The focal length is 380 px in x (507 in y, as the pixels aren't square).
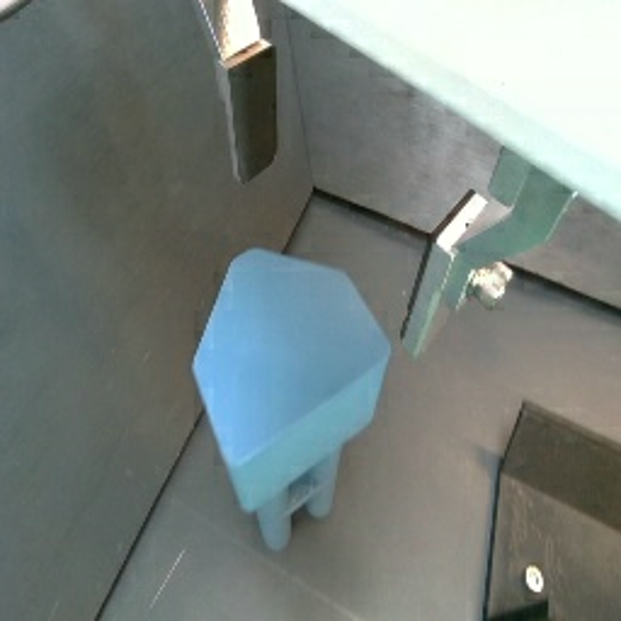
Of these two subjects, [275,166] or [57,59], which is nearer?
[57,59]

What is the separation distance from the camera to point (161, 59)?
0.28 meters

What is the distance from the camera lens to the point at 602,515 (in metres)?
0.24

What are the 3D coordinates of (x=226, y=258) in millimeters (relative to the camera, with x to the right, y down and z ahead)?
(-61, -33, 305)

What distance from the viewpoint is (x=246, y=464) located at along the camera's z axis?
0.387 ft

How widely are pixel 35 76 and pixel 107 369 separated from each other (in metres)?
0.14

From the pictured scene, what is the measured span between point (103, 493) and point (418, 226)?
0.995 ft

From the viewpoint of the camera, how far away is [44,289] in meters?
0.22

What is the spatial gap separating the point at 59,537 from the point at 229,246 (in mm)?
183

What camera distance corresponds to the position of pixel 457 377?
0.980ft

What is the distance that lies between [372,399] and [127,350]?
172mm

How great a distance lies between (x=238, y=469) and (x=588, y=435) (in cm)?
23.6

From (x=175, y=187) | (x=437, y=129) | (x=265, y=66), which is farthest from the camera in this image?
(x=437, y=129)

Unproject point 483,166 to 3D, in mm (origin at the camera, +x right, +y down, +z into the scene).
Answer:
(161, -98, 337)

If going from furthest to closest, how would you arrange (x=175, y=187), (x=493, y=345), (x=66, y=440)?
(x=493, y=345), (x=175, y=187), (x=66, y=440)

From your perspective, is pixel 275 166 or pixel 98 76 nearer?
pixel 98 76

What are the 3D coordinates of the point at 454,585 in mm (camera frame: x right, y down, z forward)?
(94, 127, 234)

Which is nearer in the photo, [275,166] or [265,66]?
[265,66]

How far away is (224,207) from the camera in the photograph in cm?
30.8

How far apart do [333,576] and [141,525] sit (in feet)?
0.41

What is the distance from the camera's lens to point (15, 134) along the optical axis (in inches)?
8.45

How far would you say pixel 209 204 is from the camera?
298 millimetres

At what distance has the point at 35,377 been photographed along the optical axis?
0.687 feet
